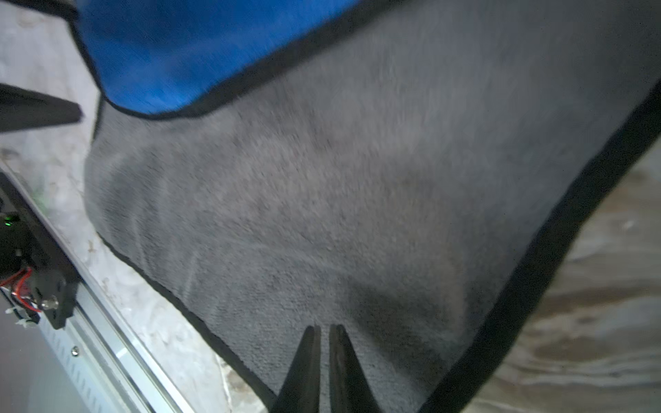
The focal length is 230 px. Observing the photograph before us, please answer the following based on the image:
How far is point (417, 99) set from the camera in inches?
3.52

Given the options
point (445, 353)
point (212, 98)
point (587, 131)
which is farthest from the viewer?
point (212, 98)

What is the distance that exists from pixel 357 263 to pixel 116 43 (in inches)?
6.21

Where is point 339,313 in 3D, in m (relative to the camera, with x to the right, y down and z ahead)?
(0.007, 0.049, 0.113)

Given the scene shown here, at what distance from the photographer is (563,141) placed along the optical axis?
75 millimetres

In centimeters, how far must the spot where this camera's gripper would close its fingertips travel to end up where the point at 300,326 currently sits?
3.1

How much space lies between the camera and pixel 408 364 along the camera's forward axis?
10.3cm

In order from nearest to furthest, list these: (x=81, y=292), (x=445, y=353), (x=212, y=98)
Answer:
(x=445, y=353)
(x=212, y=98)
(x=81, y=292)

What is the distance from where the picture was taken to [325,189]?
0.349 ft

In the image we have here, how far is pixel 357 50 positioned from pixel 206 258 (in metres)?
0.13

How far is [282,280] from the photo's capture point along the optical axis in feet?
0.40

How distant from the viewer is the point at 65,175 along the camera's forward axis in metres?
0.22

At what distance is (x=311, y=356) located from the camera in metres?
0.08

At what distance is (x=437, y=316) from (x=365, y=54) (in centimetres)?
10.5

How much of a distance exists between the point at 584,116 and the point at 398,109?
0.186ft

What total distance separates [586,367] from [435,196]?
73mm

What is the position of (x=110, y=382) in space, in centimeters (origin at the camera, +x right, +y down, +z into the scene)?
(-20.3, 15.7, 21.8)

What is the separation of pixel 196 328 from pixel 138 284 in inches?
2.83

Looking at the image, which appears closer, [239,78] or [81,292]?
[239,78]

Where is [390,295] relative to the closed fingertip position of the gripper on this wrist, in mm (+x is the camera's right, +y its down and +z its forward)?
(28, -13, 7)

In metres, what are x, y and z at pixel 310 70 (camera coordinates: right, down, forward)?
(-0.007, -0.056, 0.104)

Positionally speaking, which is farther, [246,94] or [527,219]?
[246,94]

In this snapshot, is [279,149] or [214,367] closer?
[279,149]

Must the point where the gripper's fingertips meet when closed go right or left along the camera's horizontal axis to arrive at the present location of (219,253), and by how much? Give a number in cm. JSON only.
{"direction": "left", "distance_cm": 6.4}

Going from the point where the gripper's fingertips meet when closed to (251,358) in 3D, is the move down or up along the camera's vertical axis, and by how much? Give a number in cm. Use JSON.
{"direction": "down", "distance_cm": 3.6}

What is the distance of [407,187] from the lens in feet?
0.31

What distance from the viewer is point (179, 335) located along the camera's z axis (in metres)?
0.17
